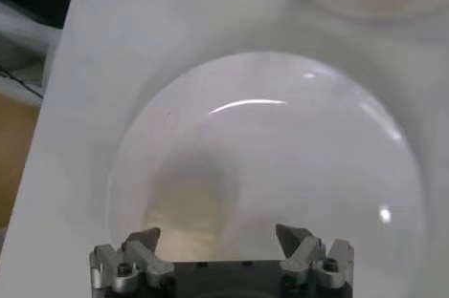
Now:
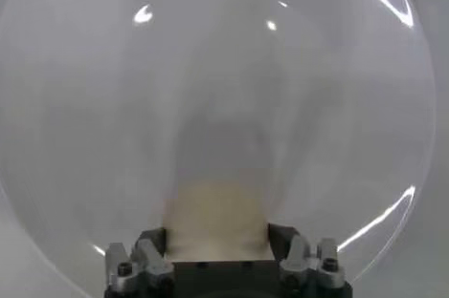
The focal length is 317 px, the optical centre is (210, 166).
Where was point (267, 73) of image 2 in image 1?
[303, 190]
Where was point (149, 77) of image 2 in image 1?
[219, 176]
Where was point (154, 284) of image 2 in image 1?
on the gripper
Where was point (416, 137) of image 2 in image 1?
[405, 262]
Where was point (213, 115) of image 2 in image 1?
[258, 211]
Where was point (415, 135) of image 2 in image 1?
[404, 260]
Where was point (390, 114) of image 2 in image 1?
[388, 240]
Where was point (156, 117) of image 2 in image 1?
[217, 204]
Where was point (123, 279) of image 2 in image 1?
on the gripper
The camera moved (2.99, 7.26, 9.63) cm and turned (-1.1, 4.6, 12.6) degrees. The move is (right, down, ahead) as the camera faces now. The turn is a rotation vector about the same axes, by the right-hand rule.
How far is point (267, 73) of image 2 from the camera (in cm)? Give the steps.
Same point in image 1: (303, 190)
Lens distortion: small
Corrected for the turn = (303, 190) rotated by (1.1, -4.6, -12.6) degrees = (278, 166)
Shift in y = 166 − 73 = 93 px
Pixels from centre = 166 − 166 = 0 px
Depth = (focal length × move down − pixels from centre × move ahead) ÷ shift = (317 × 7.26 − 0 × 9.63) ÷ 93 = (2301.42 − 0) ÷ 93 = 2301.42 ÷ 93 = 24.7 cm
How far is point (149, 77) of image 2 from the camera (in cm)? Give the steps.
Same point in image 1: (219, 176)
Lens distortion: small
Corrected for the turn = (219, 176) rotated by (1.1, -4.6, -12.6) degrees = (195, 171)
Shift in y = 171 − 77 = 94 px
Pixels from centre = 171 − 166 = 5 px
Depth = (focal length × move down − pixels from centre × move ahead) ÷ shift = (317 × 7.26 − 5 × 9.63) ÷ 94 = (2301.42 − 48.15) ÷ 94 = 2253.27 ÷ 94 = 24.0 cm
